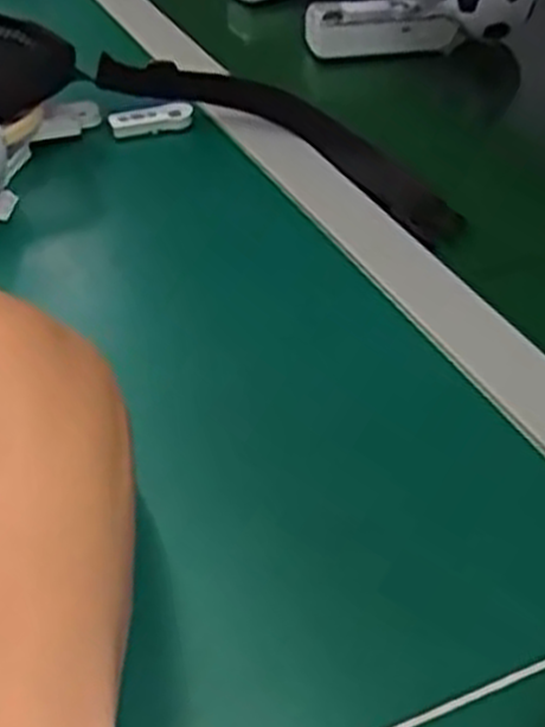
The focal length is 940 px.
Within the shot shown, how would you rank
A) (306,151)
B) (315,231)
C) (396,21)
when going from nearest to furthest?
(315,231)
(306,151)
(396,21)

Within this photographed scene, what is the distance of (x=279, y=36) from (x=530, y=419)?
0.53 meters

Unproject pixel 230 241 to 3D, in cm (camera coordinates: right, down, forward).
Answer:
(-2.6, -7.5, 58.7)

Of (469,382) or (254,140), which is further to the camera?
(254,140)

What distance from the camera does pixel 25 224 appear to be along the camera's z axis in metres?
0.63

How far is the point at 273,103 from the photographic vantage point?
0.65m

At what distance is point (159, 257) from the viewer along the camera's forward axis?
59.5 cm

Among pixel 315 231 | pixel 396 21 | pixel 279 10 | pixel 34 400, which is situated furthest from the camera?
pixel 279 10

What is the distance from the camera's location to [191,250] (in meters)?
0.59

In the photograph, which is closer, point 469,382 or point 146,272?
point 469,382

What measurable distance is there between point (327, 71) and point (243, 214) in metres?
0.23

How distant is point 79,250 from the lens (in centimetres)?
61.3

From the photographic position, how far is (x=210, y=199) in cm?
61.4

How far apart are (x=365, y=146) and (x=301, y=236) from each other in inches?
3.26

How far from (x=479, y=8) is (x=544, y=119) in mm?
377

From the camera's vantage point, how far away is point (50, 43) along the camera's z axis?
0.61 metres

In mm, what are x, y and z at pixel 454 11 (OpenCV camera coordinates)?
(142, -276, 773)

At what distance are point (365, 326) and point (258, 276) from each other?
0.09m

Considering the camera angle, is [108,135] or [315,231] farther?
[108,135]

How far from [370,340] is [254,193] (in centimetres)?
16.0

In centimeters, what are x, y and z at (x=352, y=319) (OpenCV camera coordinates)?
(4.2, -2.3, 50.7)

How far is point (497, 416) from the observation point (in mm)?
439

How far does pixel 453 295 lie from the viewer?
1.647 ft
